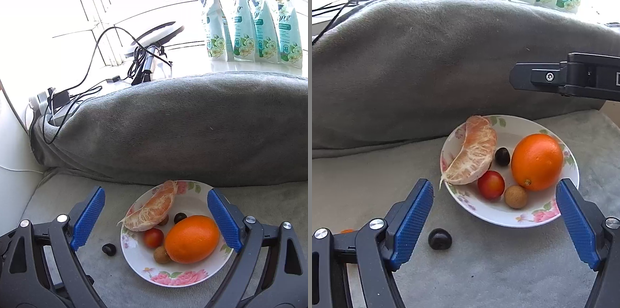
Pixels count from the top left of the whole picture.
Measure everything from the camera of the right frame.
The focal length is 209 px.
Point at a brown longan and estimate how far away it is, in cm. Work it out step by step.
Position in the image: (516, 196)
Edges: (504, 196), (528, 196)
Apparent span = 528 - 504 = 24 px
Real span ≈ 2.6 cm
Distance = focal length × real span / apparent span = 209 × 2.6 / 24 = 22.6 cm
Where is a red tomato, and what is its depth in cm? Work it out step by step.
Position in the image: (491, 185)
Edges: (481, 196), (502, 176)
Apparent span = √((502 - 481)² + (196 - 176)²) = 29 px
Real span ≈ 3.3 cm
Distance = focal length × real span / apparent span = 209 × 3.3 / 29 = 23.8 cm
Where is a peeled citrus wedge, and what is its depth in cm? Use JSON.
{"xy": [473, 152], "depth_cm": 22.9}
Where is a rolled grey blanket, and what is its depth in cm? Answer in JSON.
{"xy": [417, 71], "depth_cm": 21.2}
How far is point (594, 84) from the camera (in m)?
0.086
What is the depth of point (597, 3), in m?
1.107
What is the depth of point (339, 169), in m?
0.225
